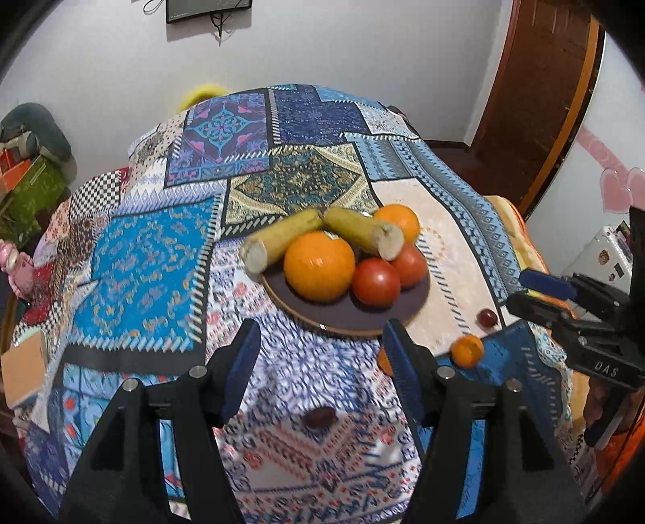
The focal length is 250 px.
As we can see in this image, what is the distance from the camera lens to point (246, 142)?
1.373 feet

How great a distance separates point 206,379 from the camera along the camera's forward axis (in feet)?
0.225

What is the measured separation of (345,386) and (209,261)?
0.646 feet

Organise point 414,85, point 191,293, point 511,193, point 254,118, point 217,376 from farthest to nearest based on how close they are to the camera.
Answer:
point 511,193
point 414,85
point 254,118
point 191,293
point 217,376

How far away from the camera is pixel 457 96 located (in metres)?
1.445

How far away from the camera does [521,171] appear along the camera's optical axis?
4.549 ft

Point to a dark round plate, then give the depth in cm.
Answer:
(343, 315), 23.2 cm

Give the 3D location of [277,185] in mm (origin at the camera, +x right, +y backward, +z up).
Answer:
(-73, -382, 120)

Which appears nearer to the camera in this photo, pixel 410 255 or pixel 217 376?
pixel 217 376

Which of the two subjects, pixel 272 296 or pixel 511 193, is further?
pixel 511 193

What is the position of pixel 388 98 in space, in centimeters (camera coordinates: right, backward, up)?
(43.5, -135.0, 107.1)

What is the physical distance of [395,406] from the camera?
0.592 ft

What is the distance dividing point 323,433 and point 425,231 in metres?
0.275

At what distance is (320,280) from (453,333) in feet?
0.517

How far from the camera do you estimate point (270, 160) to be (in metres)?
0.408

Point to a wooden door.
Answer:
(536, 101)

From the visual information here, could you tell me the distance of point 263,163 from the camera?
40.4cm

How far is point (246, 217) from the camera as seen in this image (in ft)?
1.083

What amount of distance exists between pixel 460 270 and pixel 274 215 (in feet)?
0.837
